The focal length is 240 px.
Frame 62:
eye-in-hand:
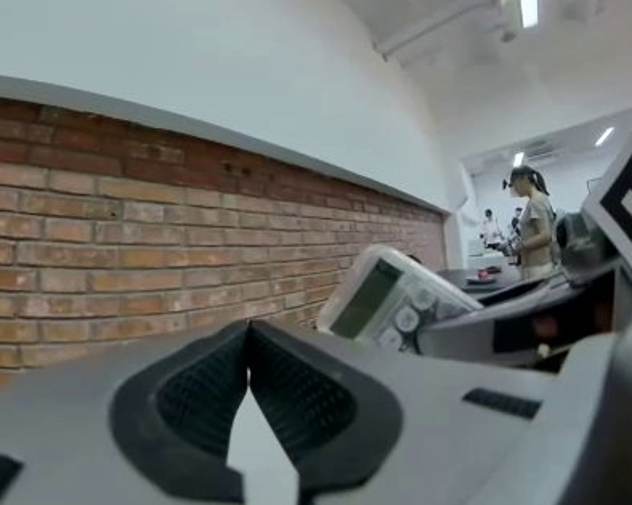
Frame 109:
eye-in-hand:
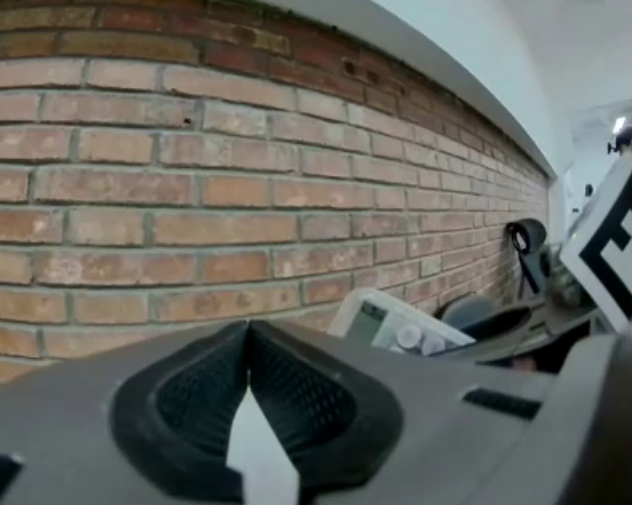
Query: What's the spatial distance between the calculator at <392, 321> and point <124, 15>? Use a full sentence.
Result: Measured point to point, the calculator at <392, 321> and point <124, 15> are 53.4 centimetres apart.
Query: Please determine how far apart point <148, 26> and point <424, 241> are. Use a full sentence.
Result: The distance separating point <148, 26> and point <424, 241> is roughly 74.3 centimetres.
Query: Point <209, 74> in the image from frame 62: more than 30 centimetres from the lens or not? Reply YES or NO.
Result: YES
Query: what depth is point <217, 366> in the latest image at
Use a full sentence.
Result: Point <217, 366> in the latest image sits 8.6 centimetres from the camera.
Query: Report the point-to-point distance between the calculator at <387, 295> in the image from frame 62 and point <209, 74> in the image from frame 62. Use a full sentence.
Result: The segment joining the calculator at <387, 295> in the image from frame 62 and point <209, 74> in the image from frame 62 has a length of 67.2 centimetres.
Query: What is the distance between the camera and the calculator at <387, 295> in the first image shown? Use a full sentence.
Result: The calculator at <387, 295> in the first image shown appears at a camera distance of 19.2 centimetres.
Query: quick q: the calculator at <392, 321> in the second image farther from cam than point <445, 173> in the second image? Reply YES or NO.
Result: NO
